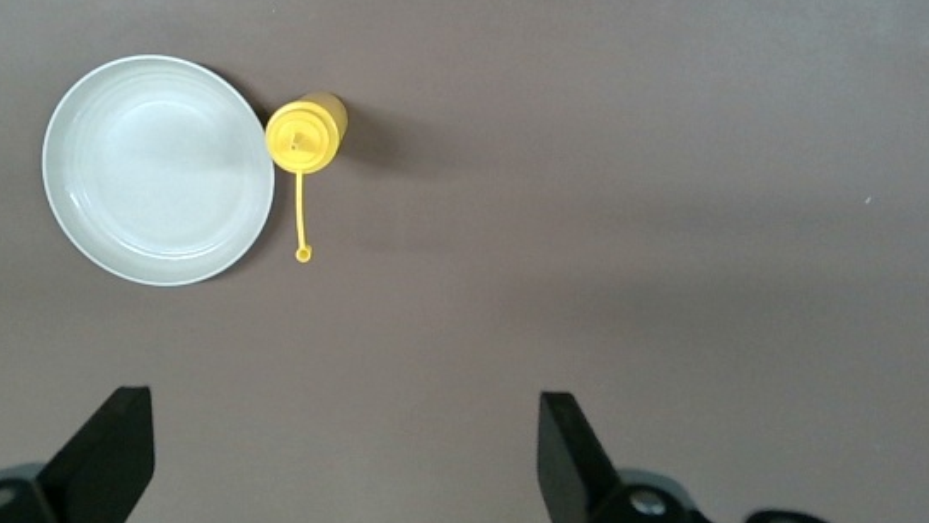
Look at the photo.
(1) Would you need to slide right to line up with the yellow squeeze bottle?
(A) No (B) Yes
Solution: (A)
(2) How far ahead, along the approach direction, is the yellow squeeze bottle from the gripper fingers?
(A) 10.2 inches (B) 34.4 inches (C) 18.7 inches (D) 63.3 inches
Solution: (A)
